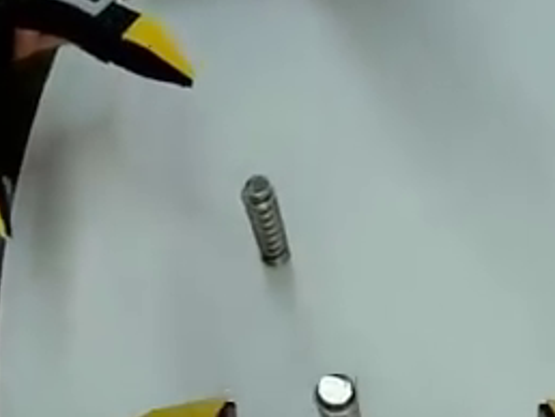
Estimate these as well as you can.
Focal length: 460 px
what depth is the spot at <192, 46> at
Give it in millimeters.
Estimated at 409 millimeters.
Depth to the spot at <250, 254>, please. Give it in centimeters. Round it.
Maybe 25 centimeters.
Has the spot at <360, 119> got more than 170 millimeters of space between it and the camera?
yes
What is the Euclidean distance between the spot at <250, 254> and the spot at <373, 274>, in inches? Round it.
Approximately 3 inches.
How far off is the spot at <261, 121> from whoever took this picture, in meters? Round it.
Its depth is about 0.32 meters.
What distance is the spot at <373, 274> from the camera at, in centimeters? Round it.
Roughly 23 centimeters.
